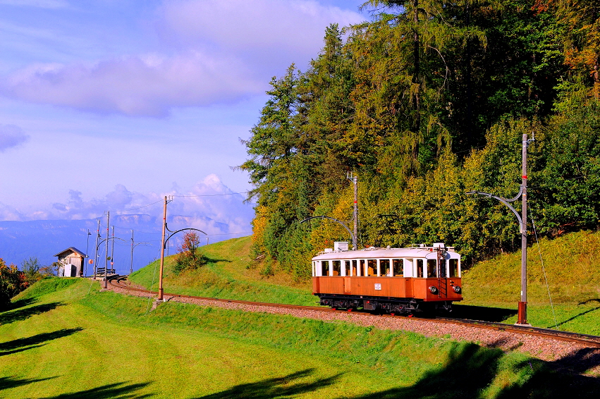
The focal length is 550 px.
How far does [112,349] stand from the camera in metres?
33.1

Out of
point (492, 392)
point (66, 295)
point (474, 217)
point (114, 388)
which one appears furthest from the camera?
point (66, 295)

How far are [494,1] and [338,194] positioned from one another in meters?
21.4

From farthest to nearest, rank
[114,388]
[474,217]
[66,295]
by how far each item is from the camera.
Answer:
1. [66,295]
2. [474,217]
3. [114,388]

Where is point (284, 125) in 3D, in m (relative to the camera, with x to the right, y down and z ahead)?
(-2.21, -10.60, 77.75)

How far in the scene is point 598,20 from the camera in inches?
1587

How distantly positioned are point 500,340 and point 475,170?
21474 millimetres

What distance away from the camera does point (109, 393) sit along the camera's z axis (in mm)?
22188

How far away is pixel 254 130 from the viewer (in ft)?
261

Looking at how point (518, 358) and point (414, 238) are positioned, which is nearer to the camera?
point (518, 358)

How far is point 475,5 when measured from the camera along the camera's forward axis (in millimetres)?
45875

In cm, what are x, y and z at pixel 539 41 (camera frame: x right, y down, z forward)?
(2176, -1430, 4953)

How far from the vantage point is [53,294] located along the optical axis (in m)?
73.8

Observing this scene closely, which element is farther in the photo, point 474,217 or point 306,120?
point 306,120

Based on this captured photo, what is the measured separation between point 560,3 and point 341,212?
2524 centimetres

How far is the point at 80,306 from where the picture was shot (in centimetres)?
5769

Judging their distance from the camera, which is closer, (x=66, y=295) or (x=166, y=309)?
(x=166, y=309)

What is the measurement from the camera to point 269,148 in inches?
3044

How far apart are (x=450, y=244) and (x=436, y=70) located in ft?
54.5

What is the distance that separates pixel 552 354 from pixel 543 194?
2271 centimetres

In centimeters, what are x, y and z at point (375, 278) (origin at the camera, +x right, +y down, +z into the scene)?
(419, 440, 3028)

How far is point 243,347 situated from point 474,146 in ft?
98.0

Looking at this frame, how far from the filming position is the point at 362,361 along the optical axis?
927 inches
